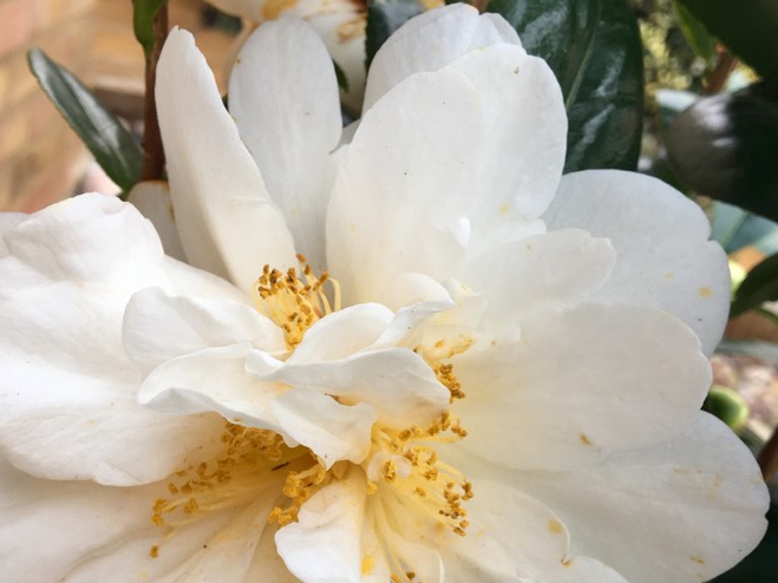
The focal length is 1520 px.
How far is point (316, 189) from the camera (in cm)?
23.6
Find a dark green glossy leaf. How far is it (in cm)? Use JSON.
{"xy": [90, 120], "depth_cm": 30.6}
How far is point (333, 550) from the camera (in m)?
0.224
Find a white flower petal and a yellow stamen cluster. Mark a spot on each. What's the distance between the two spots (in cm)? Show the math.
White flower petal: pixel (664, 505), depth ~ 22.8 cm
Yellow stamen cluster: pixel (218, 477), depth ~ 23.9 cm
Difference across the image ~ 6.8 cm
Depth difference = 23.9 - 22.8 = 1.1 cm
Distance = sqrt(difference across the image**2 + depth difference**2) = sqrt(6.8**2 + 1.1**2) = 6.9 cm
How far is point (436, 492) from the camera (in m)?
0.239
